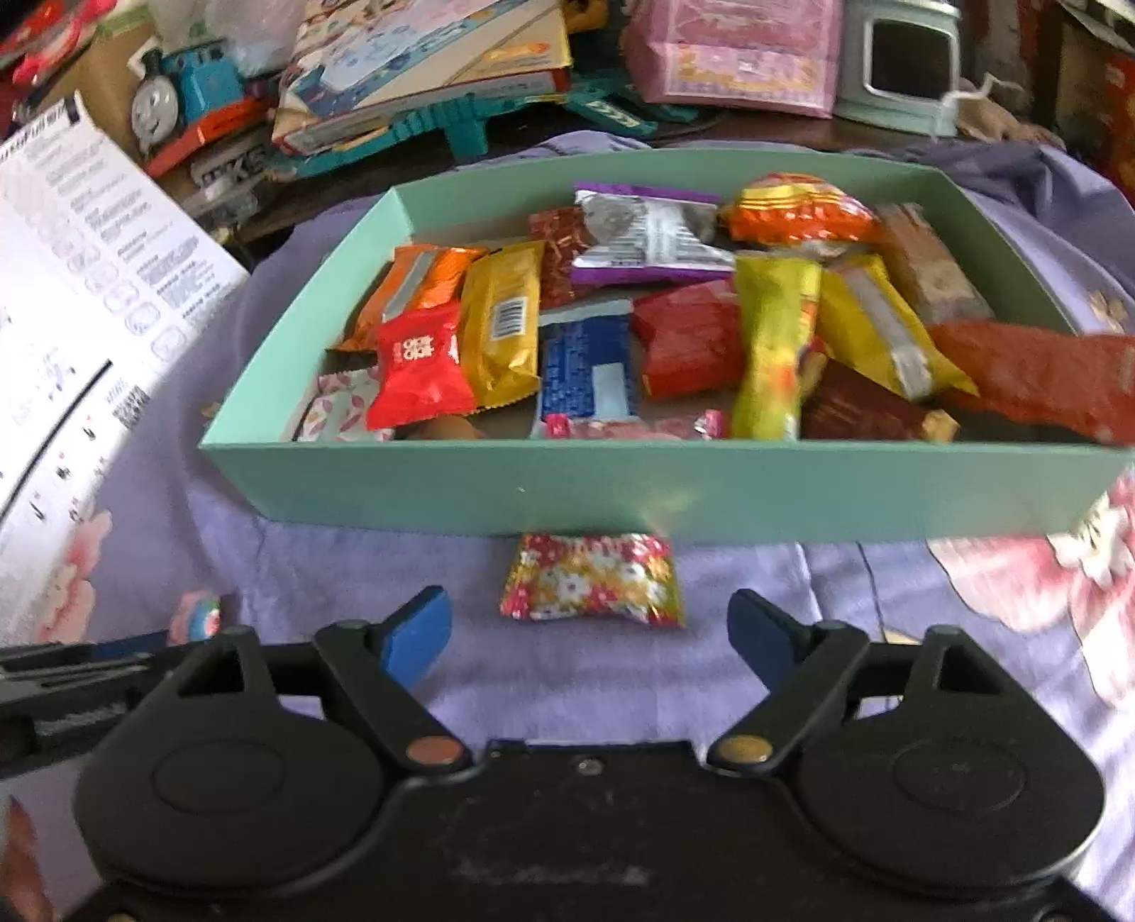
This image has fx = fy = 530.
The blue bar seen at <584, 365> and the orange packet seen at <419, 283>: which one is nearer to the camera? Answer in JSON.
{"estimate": "blue bar"}
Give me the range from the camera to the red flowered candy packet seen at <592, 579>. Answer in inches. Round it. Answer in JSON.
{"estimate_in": 7}
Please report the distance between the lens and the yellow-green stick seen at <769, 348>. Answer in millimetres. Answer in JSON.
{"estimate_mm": 185}
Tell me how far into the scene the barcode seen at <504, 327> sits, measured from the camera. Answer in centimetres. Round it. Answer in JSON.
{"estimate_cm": 24}
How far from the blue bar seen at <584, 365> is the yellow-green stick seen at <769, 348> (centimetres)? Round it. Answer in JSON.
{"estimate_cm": 8}
